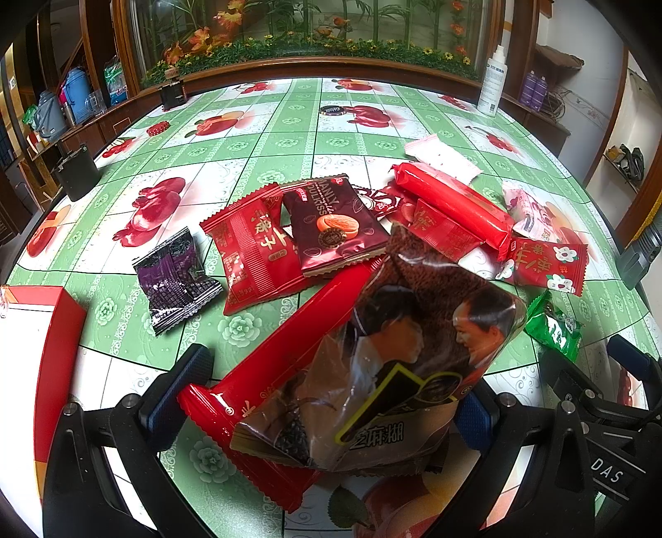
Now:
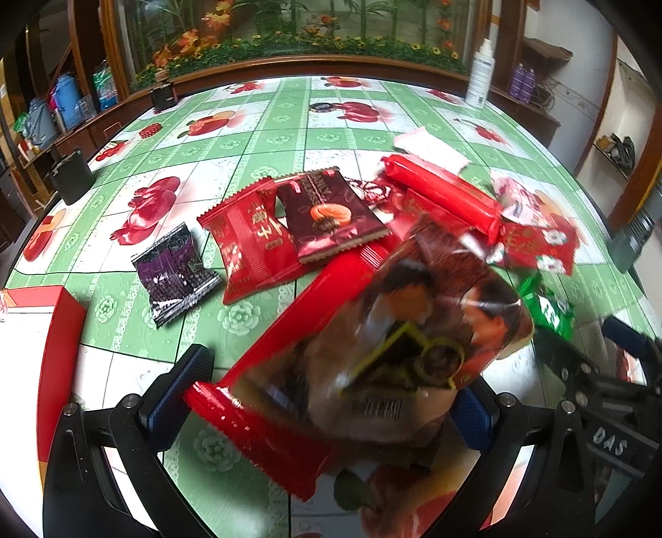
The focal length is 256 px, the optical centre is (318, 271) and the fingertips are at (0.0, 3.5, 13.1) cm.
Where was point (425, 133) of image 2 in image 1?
[437, 140]
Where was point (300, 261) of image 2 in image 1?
[303, 274]
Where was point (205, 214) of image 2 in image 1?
[209, 219]
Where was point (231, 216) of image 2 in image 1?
[234, 224]
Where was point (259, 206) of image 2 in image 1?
[263, 215]
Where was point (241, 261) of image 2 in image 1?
[243, 272]
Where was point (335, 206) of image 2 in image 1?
[343, 217]
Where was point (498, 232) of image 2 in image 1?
[509, 248]
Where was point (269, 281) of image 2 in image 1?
[271, 293]
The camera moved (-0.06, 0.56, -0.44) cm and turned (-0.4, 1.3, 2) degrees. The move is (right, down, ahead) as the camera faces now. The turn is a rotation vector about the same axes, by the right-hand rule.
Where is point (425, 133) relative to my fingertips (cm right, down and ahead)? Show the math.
In image 1: (437, 140)
Lens distortion: too large to triangulate
Depth ≈ 20.9 cm
Right of the camera ≈ 10.5 cm
Down from the camera ≈ -13.6 cm
Offset = (right, down, depth) - fingertips = (10.5, -13.6, 20.9) - (0.0, 3.5, 13.1) = (10.5, -17.1, 7.8) cm
Is that point where the fingertips would close? no
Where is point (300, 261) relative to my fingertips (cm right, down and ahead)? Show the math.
In image 1: (303, 274)
Lens distortion: small
With the camera's turn undone = (303, 274) rotated by (0.4, -1.3, -2) degrees = (297, 273)
Shift in y = 273 - 261 = 12 px
Pixels from centre = 273 - 271 = 2 px
Depth = (focal length · move down - pixels from centre · move ahead) / shift = (256 · 0.56 - 2 · (-0.44)) / 12 = (143.36 - (-0.88)) / 12 = 144.24 / 12 = 12.0 cm
Right of the camera = (x - centre x) · depth / focal length = (300 - 318) · 12.0 / 256 = -0.8 cm
Down from the camera = (y - centre y) · depth / focal length = (261 - 271) · 12.0 / 256 = -0.5 cm
Offset = (right, down, depth) - fingertips = (-0.8, -0.5, 12.0) - (0.0, 3.5, 13.1) = (-0.8, -4.0, -1.1) cm
Is that point where the fingertips would close? no
